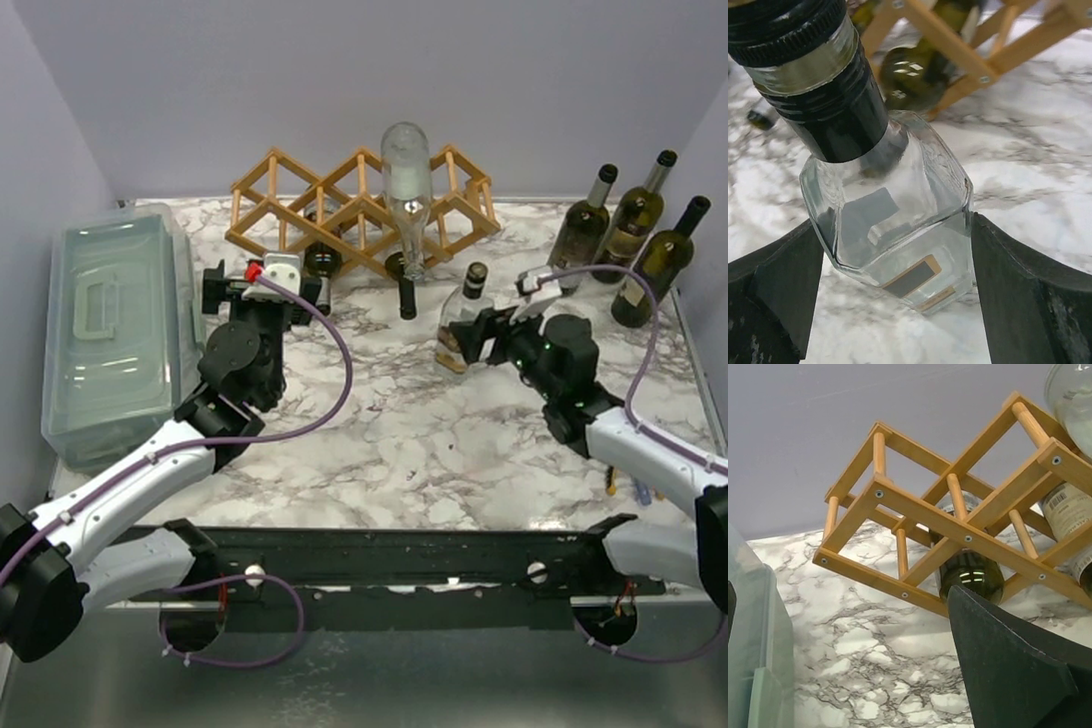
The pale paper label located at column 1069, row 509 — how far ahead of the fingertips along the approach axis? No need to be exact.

221 millimeters.

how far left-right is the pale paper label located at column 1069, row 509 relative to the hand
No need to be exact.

Right 255 millimeters.

